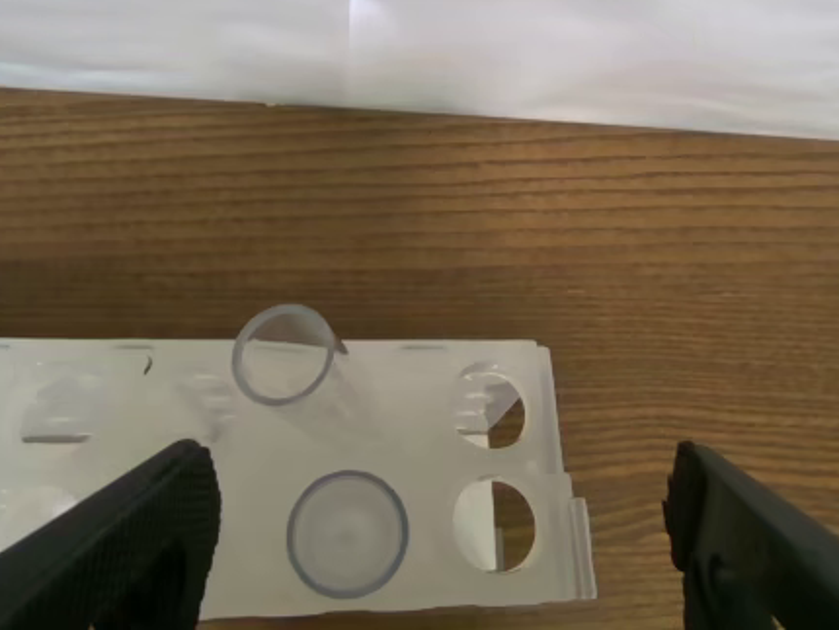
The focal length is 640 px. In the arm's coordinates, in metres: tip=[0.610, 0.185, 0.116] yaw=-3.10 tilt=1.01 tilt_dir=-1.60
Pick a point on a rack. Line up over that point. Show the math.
Rack: at (402, 439)
Going straight down, the gripper lands at: (420, 518)
Gap right in the picture ≈ -0.004 m
Gap up in the picture ≈ 0.016 m
Picture right, in the arm's axes = (cos(yaw), sin(yaw)) = (cos(-3.10), sin(-3.10)) = (-0.999, -0.042)
Picture up, in the arm's axes = (-sin(yaw), cos(yaw)) = (0.042, -0.999)
Move = gap right × picture right + gap up × picture up = -0.004 × (-0.999, -0.042) + 0.016 × (0.042, -0.999) = (0.005, -0.016) m
New position = tip + move = (0.610, 0.185) + (0.005, -0.016) = (0.615, 0.169) m
Distance to move = √(0.005² + (-0.016)²) = 0.017 m
Lined up before moving (within 0.02 m)? 0.017 < 0.02, so yes
